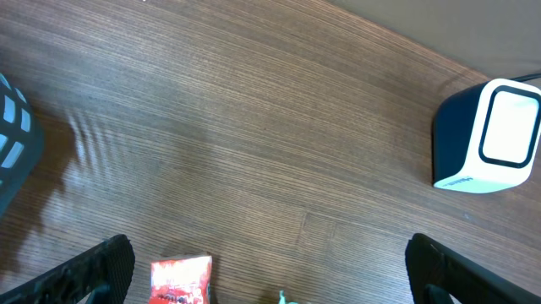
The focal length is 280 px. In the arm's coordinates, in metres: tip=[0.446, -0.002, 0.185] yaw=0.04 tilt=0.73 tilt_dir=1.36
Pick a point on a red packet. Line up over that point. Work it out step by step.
Red packet: pixel (181, 274)
Going straight down, the gripper lands at: (227, 231)
Offset right in the picture ≈ -0.040 m
Offset up in the picture ≈ -0.035 m
Picture right, in the arm's axes = (cos(yaw), sin(yaw)) = (cos(0.04), sin(0.04)) = (0.999, 0.040)
Picture up, in the arm's axes = (-sin(yaw), cos(yaw)) = (-0.040, 0.999)
Move = offset right * picture right + offset up * picture up = -0.040 * (0.999, 0.040) + (-0.035) * (-0.040, 0.999) = (-0.039, -0.037) m
Goal = tip + move = (0.446, -0.002) + (-0.039, -0.037) = (0.407, -0.039) m
Length of the move = sqrt((-0.039)^2 + (-0.037)^2) = 0.054 m
Lined up before moving (within 0.02 m)? 0.054 >= 0.02, so no
